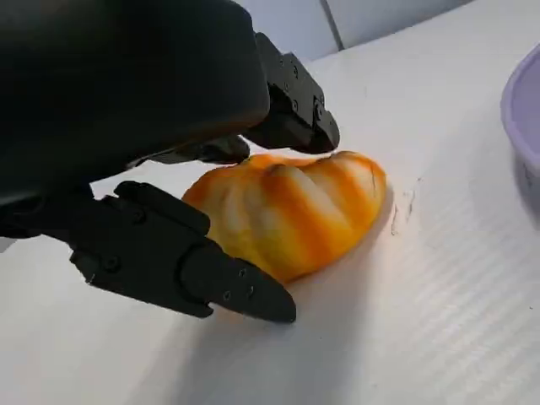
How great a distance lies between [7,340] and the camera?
9.81 inches

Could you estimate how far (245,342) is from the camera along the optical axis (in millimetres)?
140

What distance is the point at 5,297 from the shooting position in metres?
0.321

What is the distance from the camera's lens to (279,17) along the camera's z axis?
43.3cm

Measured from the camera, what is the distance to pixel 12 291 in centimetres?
32.8

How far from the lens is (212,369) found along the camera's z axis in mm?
138

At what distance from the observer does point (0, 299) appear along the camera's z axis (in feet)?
1.061

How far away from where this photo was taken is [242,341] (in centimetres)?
14.2
